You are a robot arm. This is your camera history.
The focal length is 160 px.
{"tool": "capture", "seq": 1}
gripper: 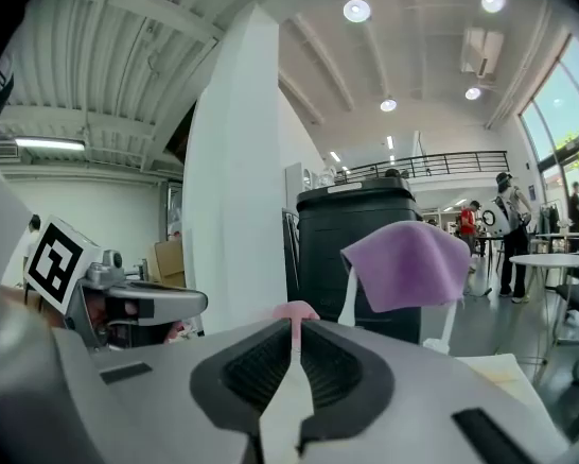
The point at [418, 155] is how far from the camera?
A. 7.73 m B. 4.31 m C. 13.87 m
B
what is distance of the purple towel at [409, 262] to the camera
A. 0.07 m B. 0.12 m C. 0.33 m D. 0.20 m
D
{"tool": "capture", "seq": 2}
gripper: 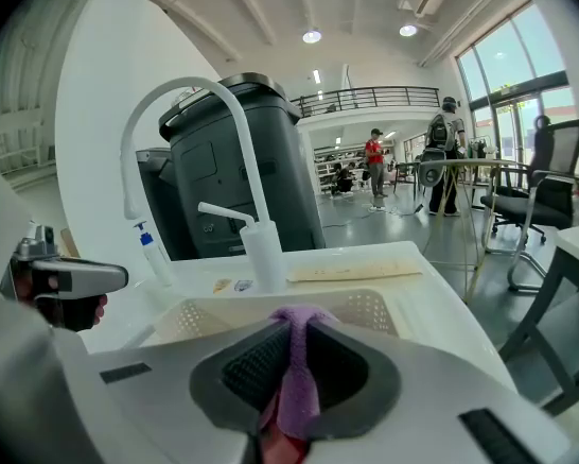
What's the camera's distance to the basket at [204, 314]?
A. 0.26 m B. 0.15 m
A
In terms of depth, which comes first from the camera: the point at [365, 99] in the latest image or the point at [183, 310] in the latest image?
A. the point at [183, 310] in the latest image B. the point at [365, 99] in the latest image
A
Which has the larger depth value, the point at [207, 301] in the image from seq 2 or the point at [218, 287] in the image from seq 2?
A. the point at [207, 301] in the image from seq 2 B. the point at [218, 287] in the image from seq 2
B
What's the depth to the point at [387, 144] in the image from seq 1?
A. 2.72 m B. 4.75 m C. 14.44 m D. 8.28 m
B
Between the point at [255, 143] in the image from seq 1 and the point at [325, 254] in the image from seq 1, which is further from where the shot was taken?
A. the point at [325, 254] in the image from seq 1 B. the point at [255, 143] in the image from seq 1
A
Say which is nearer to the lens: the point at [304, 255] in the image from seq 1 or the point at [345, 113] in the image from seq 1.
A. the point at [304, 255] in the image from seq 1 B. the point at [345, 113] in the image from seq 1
A
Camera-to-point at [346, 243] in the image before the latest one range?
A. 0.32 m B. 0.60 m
B
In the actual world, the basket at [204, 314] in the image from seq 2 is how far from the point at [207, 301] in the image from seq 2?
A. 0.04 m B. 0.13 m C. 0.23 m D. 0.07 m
A
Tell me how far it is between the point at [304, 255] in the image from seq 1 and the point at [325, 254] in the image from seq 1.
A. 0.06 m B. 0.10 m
B
